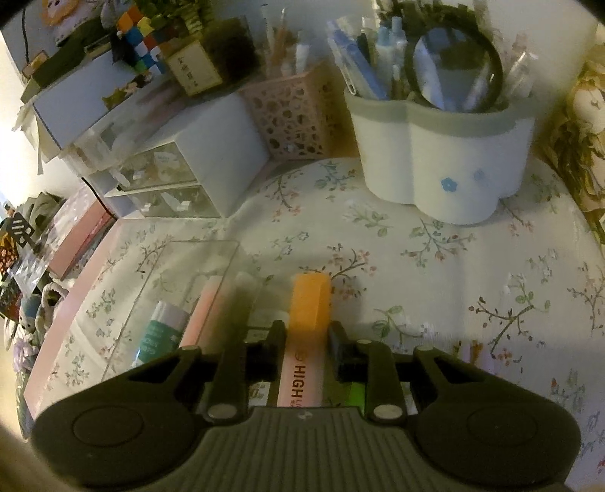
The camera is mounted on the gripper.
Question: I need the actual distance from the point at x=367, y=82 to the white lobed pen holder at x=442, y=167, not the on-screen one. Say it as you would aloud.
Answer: Seven centimetres

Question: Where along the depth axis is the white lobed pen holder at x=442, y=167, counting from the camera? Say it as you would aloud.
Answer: Fifteen centimetres

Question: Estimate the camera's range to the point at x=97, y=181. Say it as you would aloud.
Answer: Thirty centimetres

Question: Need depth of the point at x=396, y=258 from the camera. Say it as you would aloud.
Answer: Eighteen centimetres

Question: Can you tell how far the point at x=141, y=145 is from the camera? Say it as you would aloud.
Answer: Twenty-three centimetres

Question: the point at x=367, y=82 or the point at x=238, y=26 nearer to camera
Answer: The point at x=367, y=82

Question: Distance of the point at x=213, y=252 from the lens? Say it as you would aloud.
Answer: Twenty-four centimetres

